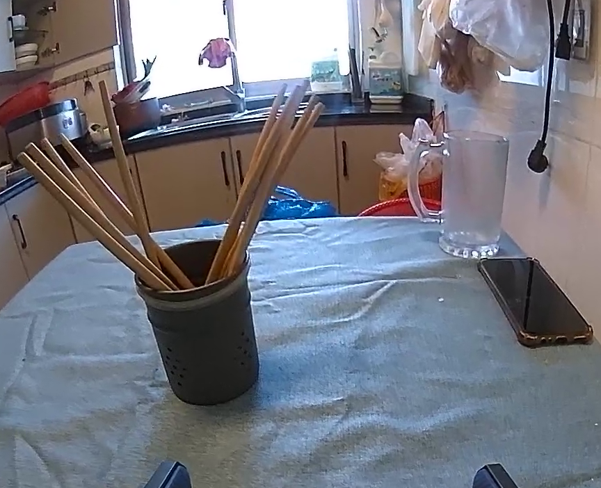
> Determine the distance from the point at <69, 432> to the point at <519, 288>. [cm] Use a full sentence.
The straight-line distance between the point at <69, 432> and the point at <519, 288> is 44.7 cm.
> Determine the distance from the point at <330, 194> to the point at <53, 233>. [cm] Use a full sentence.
The straight-line distance between the point at <330, 194> and the point at <53, 233> is 107.3 cm.
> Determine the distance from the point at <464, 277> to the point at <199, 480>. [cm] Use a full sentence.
The straight-line distance between the point at <464, 277> and the point at <199, 480> is 35.0 cm.
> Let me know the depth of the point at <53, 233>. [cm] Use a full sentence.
Along the camera's viewing axis, the point at <53, 233> is 148.1 cm out.
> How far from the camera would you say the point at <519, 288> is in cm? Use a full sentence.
Measured from the camera, the point at <519, 288> is 41.0 cm away.
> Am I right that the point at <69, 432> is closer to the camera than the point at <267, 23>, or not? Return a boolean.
true
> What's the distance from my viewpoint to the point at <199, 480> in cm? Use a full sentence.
The estimated depth of the point at <199, 480> from the camera is 23.3 cm.
